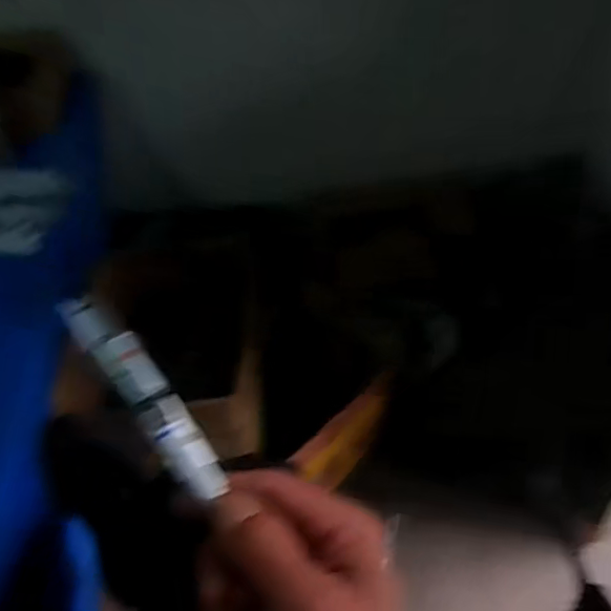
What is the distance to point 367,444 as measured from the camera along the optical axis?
4.065 ft

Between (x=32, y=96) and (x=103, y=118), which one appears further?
(x=103, y=118)

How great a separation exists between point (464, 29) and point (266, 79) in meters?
0.43

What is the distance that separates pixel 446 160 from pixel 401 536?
814 millimetres

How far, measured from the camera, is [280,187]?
1.41 metres

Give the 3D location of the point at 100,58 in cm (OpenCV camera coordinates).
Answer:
(-40.3, -48.3, 125.1)

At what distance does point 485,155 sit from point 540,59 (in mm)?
217

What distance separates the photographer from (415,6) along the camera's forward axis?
1296 mm

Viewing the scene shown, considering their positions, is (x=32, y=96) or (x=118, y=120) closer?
(x=32, y=96)

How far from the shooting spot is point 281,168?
55.15 inches

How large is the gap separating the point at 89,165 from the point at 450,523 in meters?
1.06

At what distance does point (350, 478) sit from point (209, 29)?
966mm

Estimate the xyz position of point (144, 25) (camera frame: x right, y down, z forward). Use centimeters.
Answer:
(-31.9, -55.3, 126.7)

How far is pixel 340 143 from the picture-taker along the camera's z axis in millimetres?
1384

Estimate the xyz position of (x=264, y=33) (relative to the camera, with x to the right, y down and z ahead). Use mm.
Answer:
(-85, -566, 1326)

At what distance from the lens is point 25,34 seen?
1.15 m

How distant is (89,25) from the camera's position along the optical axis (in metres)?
1.22

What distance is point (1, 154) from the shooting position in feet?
3.15

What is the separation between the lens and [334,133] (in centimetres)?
138.4

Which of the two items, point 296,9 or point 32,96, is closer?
point 32,96

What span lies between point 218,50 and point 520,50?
63.2 cm
